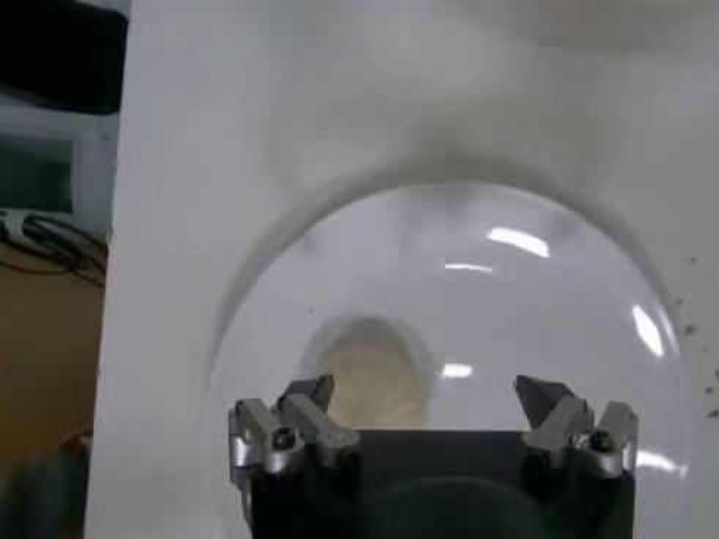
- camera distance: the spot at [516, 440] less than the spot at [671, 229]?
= Yes
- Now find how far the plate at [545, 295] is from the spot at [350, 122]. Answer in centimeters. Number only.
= 17.3
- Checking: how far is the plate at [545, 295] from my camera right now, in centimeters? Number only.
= 31.6
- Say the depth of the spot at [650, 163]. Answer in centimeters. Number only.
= 31.7
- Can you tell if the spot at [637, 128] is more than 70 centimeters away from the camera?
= No
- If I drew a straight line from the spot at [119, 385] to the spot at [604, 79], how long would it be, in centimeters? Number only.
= 37.9
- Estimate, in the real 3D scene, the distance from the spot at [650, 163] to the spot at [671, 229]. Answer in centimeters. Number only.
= 4.8
